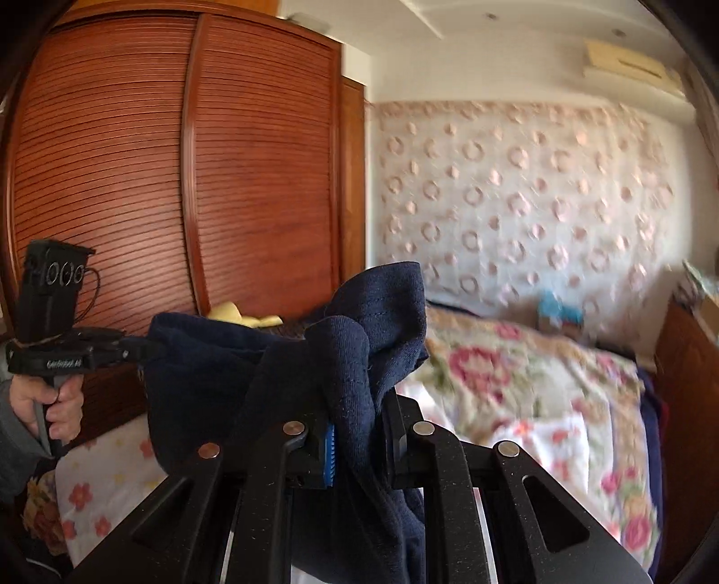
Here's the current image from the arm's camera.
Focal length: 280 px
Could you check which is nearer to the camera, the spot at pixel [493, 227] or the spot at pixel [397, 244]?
The spot at pixel [493, 227].

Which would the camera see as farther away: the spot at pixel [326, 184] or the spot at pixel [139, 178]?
The spot at pixel [326, 184] is further away.

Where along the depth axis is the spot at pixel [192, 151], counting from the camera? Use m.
Close to 0.7 m.

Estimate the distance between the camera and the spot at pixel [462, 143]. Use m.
1.5 m, roughly.

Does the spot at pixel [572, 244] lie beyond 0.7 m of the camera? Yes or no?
Yes

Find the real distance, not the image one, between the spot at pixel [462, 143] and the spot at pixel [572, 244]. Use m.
I get 0.9 m.

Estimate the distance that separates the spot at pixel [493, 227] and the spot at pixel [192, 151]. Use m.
About 1.6 m apart.

